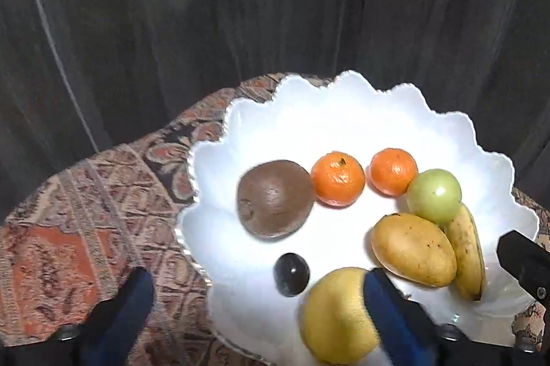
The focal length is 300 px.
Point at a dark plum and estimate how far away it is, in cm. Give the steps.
Pixel: (291, 274)
Edge pixels: (286, 253), (297, 295)
Size in the image = sqrt((297 - 286)^2 + (295 - 253)^2) = 43 px
Real size: about 3.1 cm
Distance from the camera = focal length * real size / size in the image = 300 * 3.1 / 43 = 21.6 cm
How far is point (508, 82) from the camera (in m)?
0.272
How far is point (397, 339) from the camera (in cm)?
7.8
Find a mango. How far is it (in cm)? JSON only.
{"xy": [413, 249], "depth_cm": 19.3}
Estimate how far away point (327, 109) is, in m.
0.281
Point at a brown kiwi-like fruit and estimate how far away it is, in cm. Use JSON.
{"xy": [275, 198], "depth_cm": 20.4}
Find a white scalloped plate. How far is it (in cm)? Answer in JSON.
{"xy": [355, 111], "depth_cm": 28.3}
